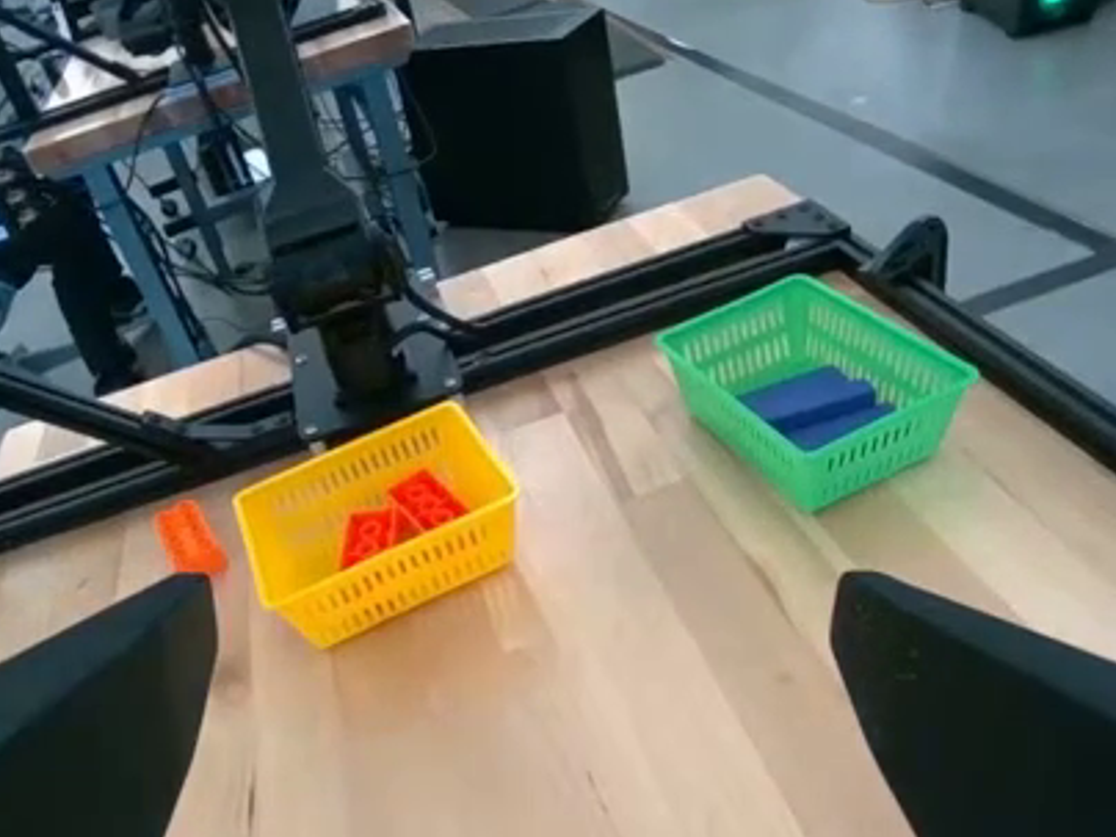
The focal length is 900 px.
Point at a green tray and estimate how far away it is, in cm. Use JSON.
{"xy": [794, 330], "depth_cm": 59.4}
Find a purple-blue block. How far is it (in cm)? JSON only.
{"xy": [813, 399], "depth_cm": 53.8}
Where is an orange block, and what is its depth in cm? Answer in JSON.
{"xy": [186, 537], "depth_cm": 60.4}
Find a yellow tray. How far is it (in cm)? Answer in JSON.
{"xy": [332, 600], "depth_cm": 48.7}
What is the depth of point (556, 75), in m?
2.42
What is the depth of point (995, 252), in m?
2.14
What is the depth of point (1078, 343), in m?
1.82
